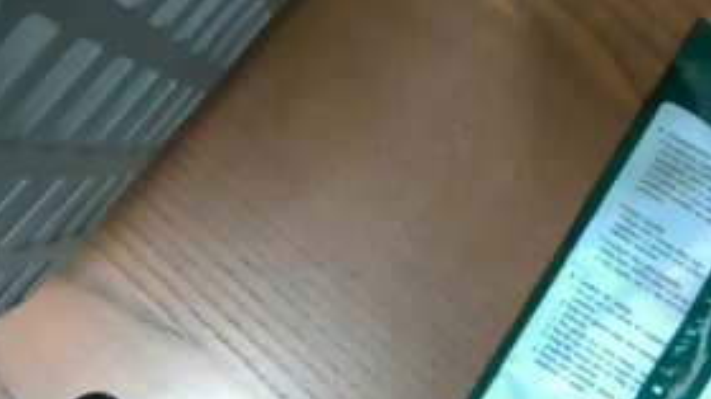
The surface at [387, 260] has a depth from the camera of 13.2 in.
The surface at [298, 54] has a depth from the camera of 13.4 in.
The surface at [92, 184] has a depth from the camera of 10.4 in.
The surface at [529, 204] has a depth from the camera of 13.0 in.
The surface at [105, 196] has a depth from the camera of 11.5 in.
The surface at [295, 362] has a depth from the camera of 13.3 in.
